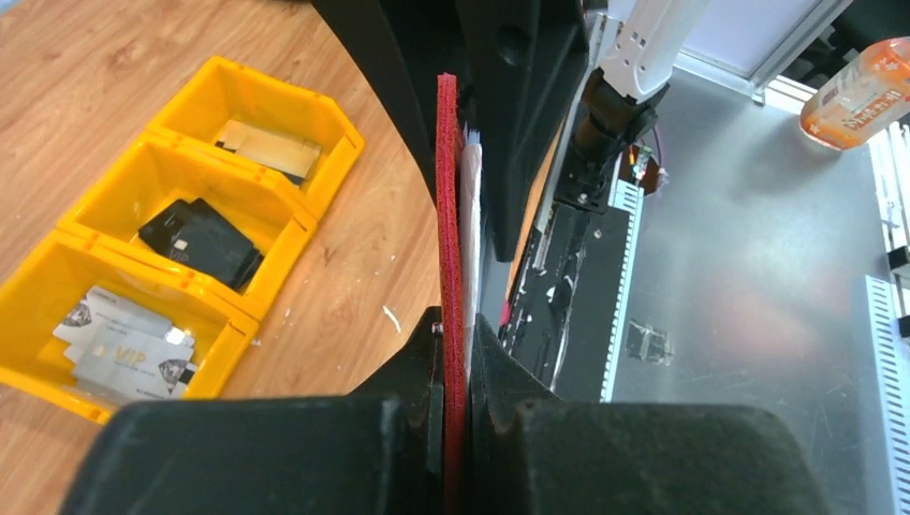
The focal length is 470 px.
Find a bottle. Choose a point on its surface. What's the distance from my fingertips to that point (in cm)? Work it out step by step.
Where the fingertips would meet: at (461, 320), depth ≈ 14.9 cm
Bottle: at (861, 101), depth ≈ 67.0 cm
Ahead = object depth − fingertip depth = 67.0 − 14.9 = 52.1 cm
Right of the fingertips ≈ 58.3 cm
Down from the fingertips ≈ -25.4 cm
Distance = √(ahead² + right² + down²) = √(52.1² + 58.3² + (-25.4)²) = 82.2 cm
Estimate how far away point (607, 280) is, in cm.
55.8
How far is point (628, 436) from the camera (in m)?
0.033
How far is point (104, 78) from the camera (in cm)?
55.2
